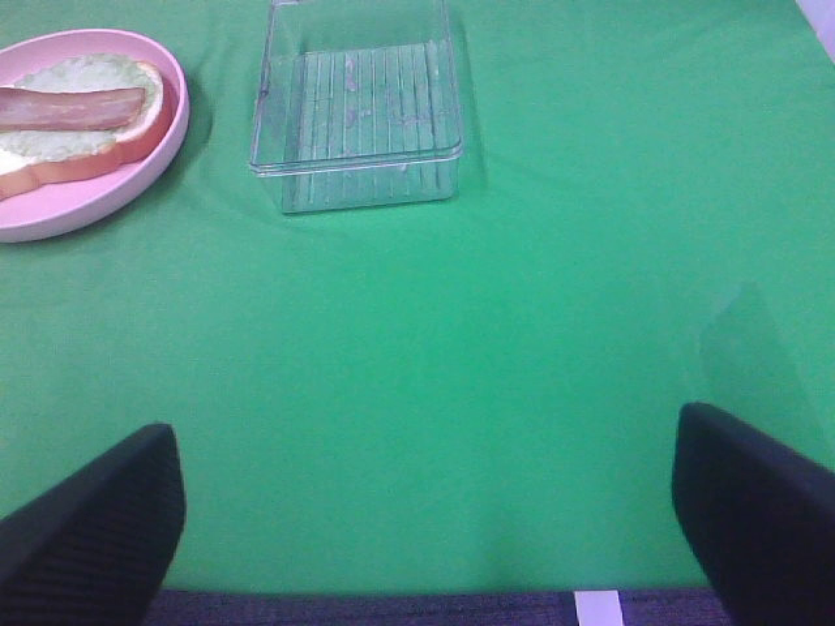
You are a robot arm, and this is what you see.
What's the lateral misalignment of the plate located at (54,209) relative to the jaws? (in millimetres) left 239mm
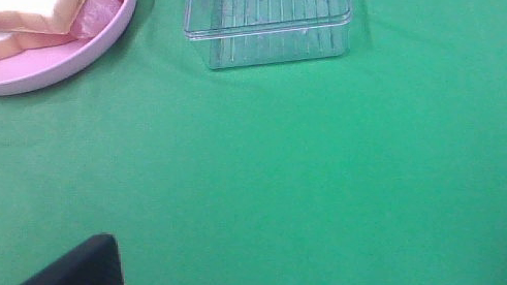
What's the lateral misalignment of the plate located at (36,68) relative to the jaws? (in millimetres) left 229mm
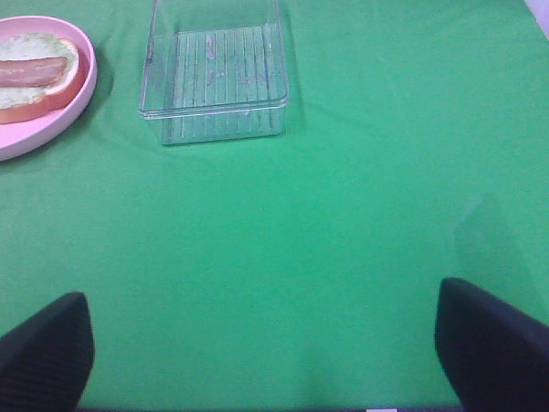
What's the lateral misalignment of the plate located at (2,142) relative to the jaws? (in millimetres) left 239mm
